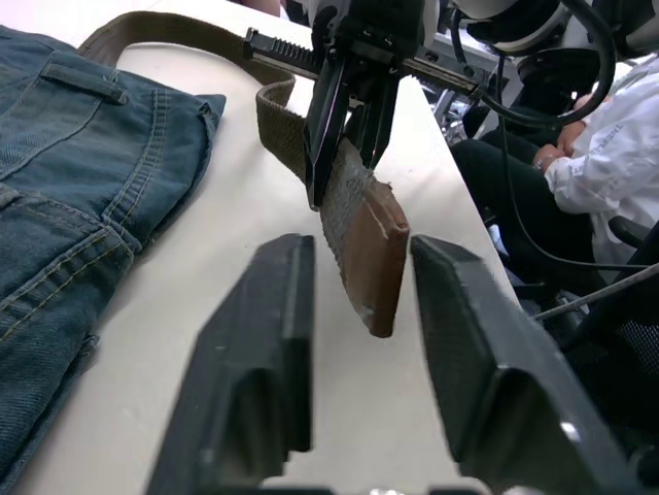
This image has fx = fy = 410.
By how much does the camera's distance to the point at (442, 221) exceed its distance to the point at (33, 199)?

about 15.4 cm

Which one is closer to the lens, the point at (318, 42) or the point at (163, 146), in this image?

the point at (318, 42)

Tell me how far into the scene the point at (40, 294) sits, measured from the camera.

about 15.6 cm

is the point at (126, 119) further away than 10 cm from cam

yes

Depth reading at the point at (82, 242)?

about 17.5 cm

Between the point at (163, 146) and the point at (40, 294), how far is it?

about 14.5 cm

